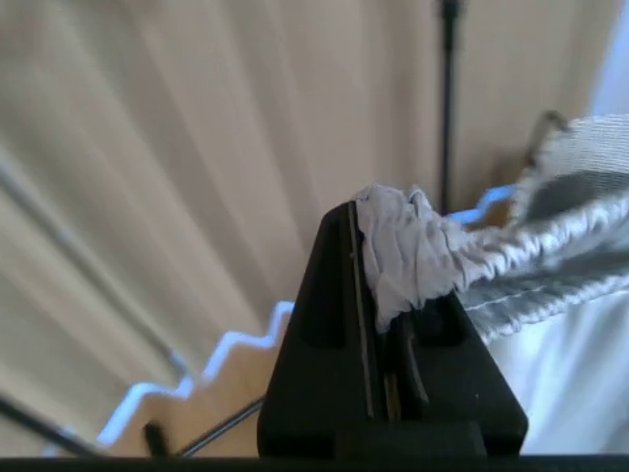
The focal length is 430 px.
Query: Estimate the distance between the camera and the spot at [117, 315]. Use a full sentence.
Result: The camera is separated from the spot at [117, 315] by 90.4 centimetres.
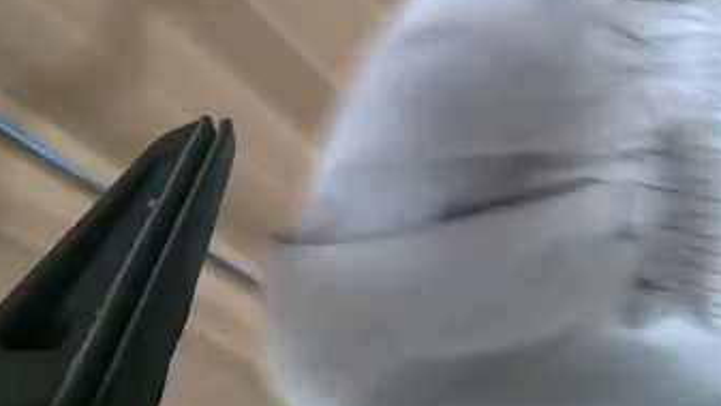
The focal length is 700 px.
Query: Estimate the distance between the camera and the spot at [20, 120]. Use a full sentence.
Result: The camera is separated from the spot at [20, 120] by 73.5 centimetres.
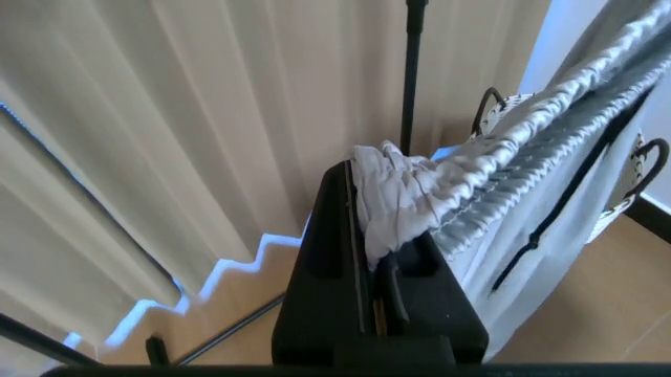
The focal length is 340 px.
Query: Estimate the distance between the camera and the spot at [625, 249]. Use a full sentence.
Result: The camera is separated from the spot at [625, 249] by 104.1 centimetres.
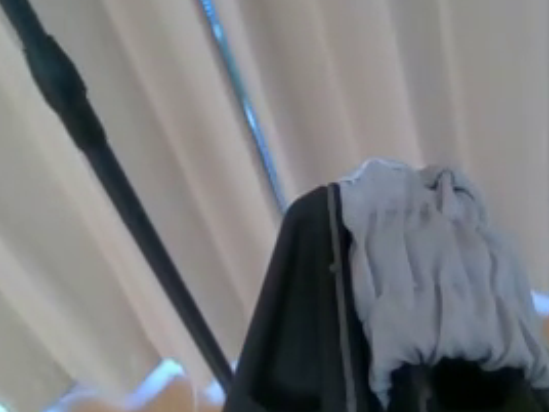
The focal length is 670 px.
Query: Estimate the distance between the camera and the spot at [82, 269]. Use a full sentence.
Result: The camera is separated from the spot at [82, 269] by 108.2 centimetres.
